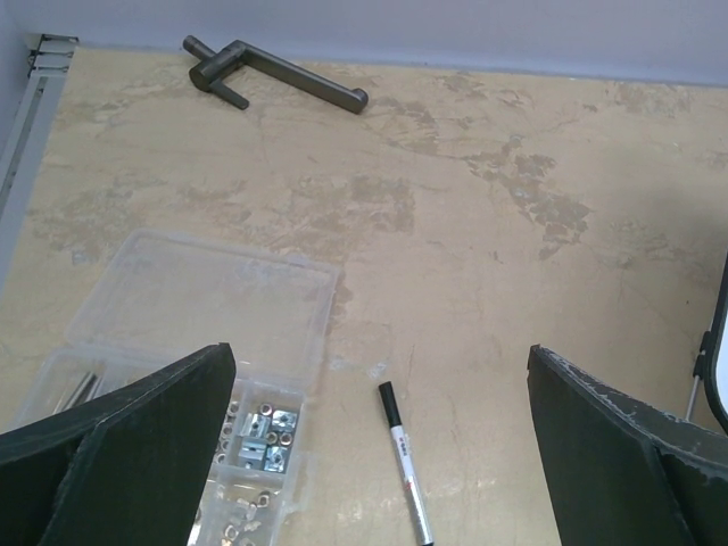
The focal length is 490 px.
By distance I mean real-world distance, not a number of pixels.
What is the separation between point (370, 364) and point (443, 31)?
20.04 inches

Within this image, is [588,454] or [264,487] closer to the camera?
[588,454]

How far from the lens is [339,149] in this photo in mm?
594

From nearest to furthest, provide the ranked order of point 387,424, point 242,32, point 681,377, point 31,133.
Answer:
point 387,424 < point 681,377 < point 31,133 < point 242,32

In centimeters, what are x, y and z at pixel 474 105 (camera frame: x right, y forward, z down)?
(15.5, 67.2, -23.4)

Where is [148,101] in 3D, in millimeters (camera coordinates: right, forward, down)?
(-254, 600, -203)

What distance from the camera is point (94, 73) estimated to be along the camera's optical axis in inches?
24.23

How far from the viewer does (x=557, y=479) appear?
0.115 metres

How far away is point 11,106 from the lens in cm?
60.6

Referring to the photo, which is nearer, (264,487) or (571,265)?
(264,487)

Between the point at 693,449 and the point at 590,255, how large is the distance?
20.74 inches

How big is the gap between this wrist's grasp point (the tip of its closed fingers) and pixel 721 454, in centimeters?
9.4

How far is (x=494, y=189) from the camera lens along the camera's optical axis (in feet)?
1.929

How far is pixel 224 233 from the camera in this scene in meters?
0.509

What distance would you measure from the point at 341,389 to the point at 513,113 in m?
0.468

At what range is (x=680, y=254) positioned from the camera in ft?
1.863

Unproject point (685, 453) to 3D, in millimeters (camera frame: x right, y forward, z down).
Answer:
(48, 69, 27)

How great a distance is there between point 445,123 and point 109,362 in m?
0.475

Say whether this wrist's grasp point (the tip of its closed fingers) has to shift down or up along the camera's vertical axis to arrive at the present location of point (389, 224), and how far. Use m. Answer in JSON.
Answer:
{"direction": "up", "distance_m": 0.079}

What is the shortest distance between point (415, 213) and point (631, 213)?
0.285 metres

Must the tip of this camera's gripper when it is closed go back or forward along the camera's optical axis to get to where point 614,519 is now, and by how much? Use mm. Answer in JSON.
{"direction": "back", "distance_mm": 64}

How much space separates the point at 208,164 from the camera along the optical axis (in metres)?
0.558

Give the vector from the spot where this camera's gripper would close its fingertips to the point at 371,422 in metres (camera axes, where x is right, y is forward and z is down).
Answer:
(0.003, 0.273, 0.103)

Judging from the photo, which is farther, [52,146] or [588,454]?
[52,146]

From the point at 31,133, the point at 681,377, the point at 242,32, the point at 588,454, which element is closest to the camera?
the point at 588,454

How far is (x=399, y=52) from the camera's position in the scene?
0.716 metres

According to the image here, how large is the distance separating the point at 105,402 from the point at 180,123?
1.800 feet
